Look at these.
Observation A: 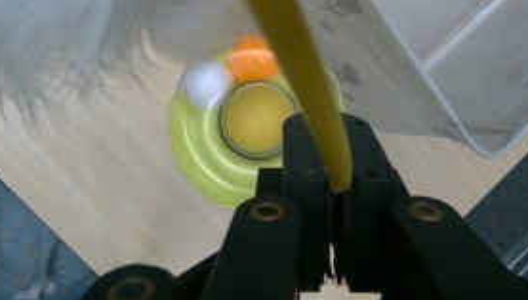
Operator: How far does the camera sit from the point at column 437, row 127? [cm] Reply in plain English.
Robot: 23.8 centimeters or so.
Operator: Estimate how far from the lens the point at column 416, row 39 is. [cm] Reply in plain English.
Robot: About 40.8 centimeters from the camera.
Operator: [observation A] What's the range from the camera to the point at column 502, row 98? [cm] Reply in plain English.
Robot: The camera is 26.4 centimeters from the point at column 502, row 98.
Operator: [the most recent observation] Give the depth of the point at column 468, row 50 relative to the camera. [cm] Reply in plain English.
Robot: 37.3 centimeters.
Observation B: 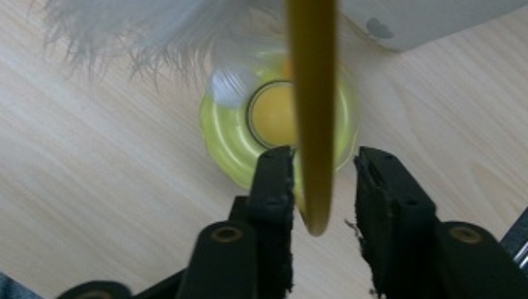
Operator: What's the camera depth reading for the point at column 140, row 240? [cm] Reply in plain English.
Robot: Depth: 24.7 centimeters.
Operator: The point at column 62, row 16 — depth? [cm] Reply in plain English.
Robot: I'd say 23.2 centimeters.
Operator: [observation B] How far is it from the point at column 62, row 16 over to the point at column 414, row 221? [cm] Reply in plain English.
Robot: Straight line: 24.0 centimeters.
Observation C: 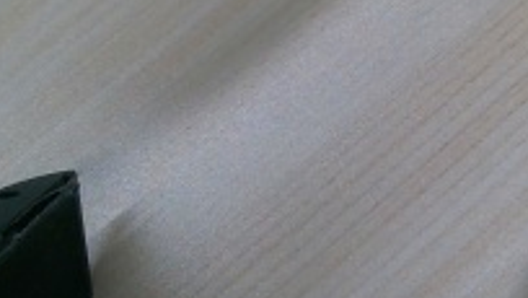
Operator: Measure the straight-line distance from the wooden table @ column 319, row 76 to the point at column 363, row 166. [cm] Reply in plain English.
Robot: Roughly 2.0 centimeters.
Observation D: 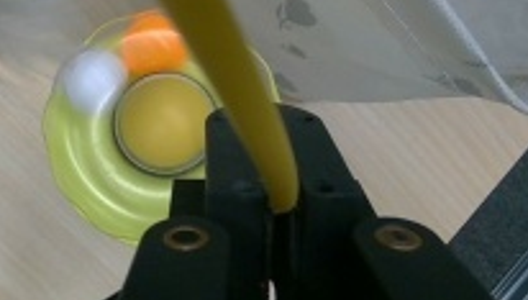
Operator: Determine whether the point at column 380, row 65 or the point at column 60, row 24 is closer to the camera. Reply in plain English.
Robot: The point at column 380, row 65.
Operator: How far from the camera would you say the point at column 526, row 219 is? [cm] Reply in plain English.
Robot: It's about 125.8 centimeters away.
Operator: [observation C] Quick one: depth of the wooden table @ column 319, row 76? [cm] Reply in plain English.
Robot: Depth: 11.1 centimeters.
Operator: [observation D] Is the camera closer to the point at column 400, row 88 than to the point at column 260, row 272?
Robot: No
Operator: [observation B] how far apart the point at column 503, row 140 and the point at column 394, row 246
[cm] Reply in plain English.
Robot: It comes to 23.8 centimeters.
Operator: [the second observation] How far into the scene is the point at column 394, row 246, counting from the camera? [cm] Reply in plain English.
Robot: I'd estimate 7.5 centimeters.
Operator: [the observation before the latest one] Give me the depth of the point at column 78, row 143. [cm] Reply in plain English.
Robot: Approximately 11.1 centimeters.
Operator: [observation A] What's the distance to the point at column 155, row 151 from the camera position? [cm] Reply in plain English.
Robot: Approximately 39.2 centimeters.
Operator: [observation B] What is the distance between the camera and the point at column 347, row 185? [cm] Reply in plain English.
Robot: Maybe 25.2 centimeters.
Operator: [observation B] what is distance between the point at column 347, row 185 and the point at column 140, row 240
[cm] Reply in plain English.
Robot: Best guess: 14.4 centimeters.
